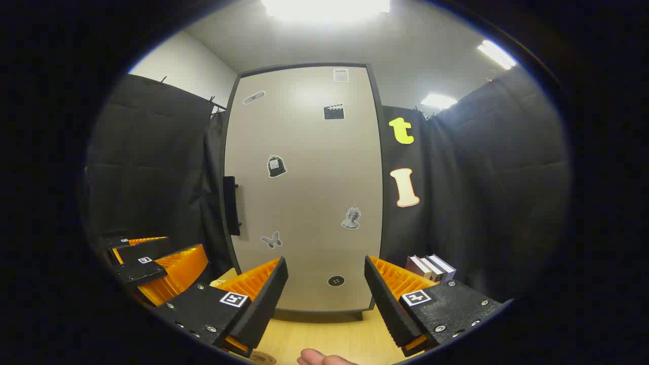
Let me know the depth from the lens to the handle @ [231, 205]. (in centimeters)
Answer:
30.4 centimeters
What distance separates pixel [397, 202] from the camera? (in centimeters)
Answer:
112.6 centimeters
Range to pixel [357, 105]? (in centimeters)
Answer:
31.7 centimeters
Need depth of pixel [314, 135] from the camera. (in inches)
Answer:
12.8 inches
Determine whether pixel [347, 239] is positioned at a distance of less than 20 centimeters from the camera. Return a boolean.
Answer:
false
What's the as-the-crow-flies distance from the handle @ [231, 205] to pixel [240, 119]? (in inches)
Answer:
9.3 inches
